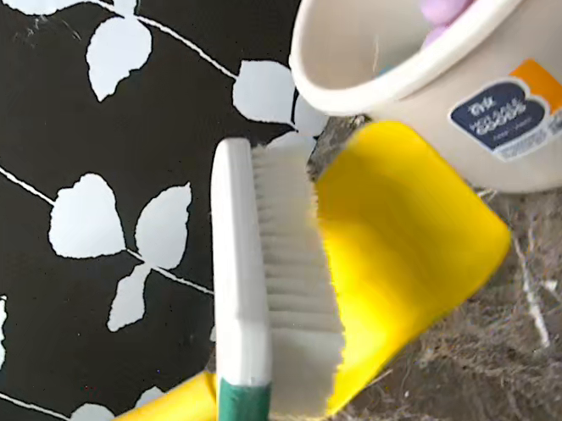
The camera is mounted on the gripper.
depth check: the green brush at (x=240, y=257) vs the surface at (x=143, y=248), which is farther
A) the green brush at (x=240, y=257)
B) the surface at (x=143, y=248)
B

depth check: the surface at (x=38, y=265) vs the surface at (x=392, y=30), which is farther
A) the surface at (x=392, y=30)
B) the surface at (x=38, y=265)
B

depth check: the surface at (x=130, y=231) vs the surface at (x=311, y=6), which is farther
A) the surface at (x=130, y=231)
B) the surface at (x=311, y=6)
A

